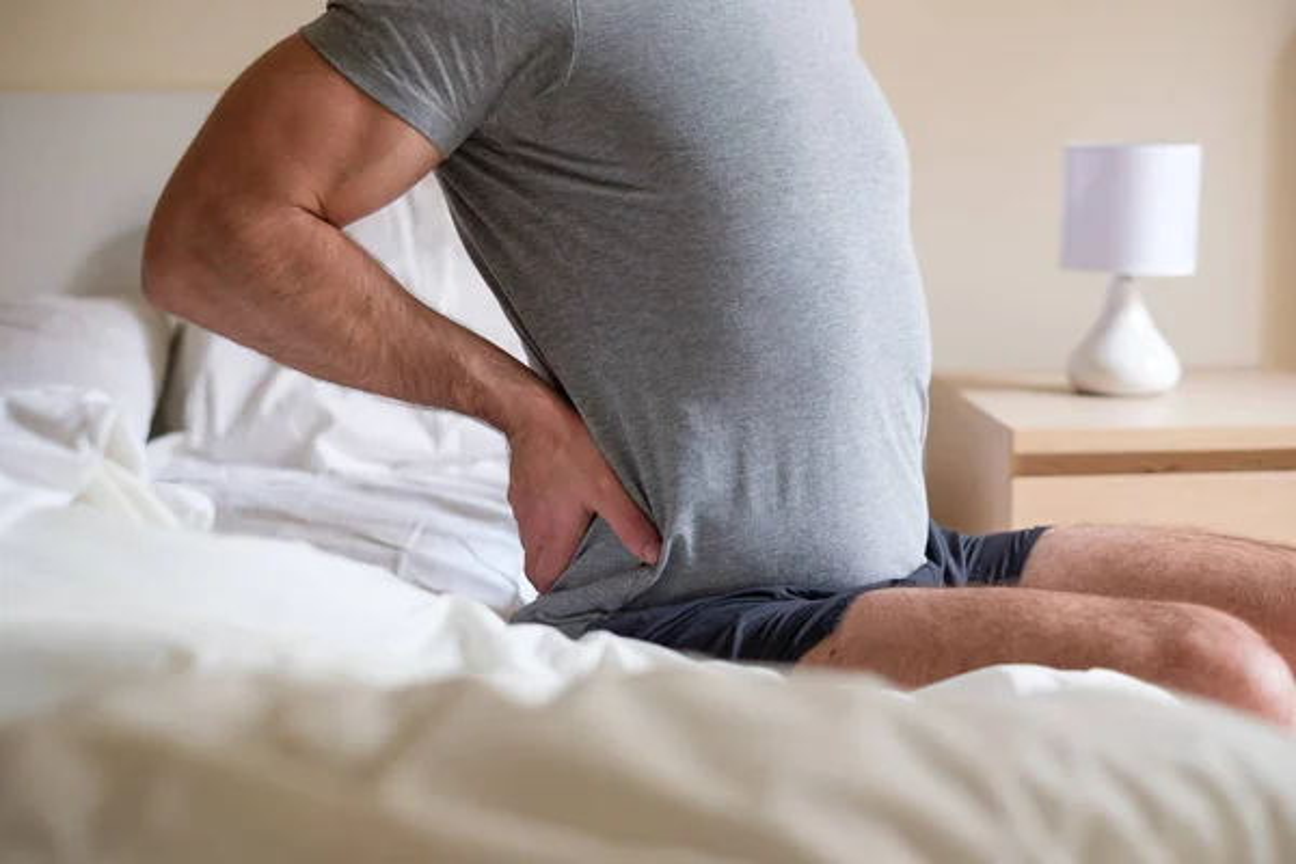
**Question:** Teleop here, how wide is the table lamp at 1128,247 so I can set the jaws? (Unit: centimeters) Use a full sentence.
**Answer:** From the image, the width of the table lamp at 1128,247 is estimated at 16 centimetres.

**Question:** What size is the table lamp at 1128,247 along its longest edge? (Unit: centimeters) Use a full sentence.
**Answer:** Taking its longest dimension, the table lamp at 1128,247 measures about 31 centimetres.

